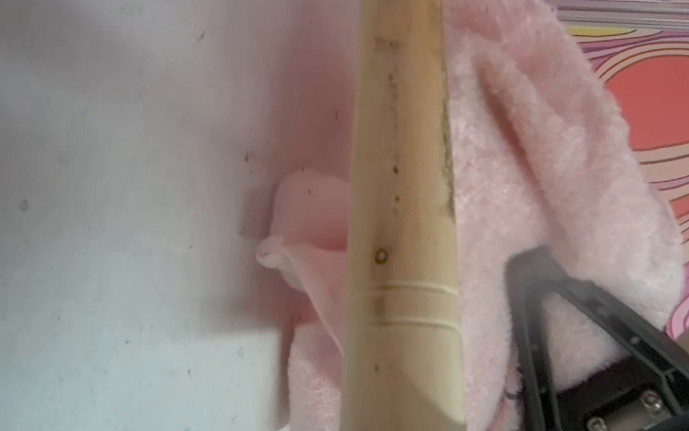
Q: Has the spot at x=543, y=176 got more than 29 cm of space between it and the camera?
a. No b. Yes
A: a.
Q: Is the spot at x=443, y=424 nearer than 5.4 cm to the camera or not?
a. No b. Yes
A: a.
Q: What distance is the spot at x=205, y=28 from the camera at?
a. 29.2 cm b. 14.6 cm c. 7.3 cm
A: b.
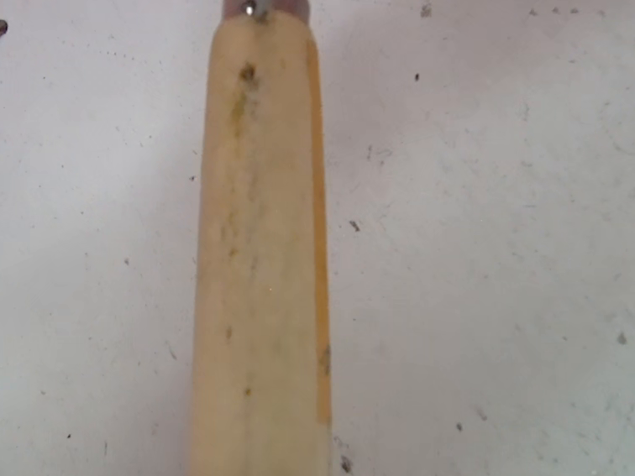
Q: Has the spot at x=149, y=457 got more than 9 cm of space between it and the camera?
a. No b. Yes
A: b.
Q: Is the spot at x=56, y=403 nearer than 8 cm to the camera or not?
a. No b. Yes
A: a.
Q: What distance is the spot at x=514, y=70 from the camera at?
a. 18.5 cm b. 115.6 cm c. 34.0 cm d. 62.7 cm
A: a.
